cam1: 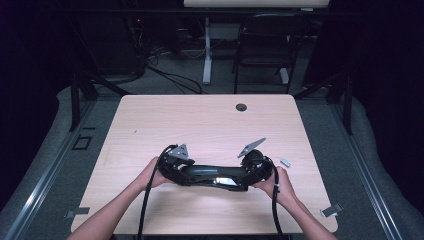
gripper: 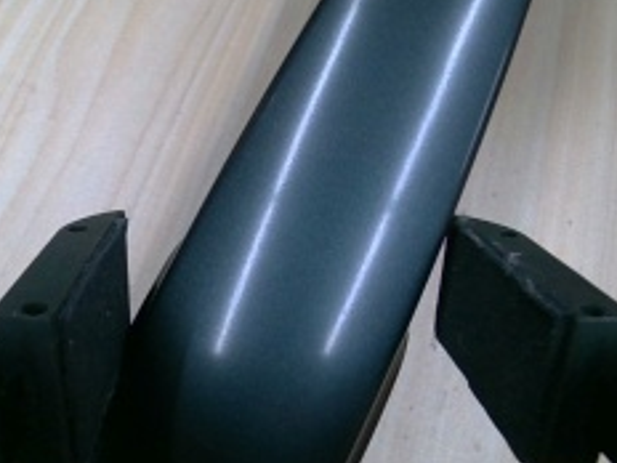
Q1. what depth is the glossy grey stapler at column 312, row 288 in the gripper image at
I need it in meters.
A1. 0.09 m

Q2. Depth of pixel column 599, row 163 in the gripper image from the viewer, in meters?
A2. 0.20 m

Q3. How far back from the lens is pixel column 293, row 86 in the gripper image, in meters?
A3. 0.10 m

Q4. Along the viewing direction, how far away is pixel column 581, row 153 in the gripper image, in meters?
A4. 0.20 m

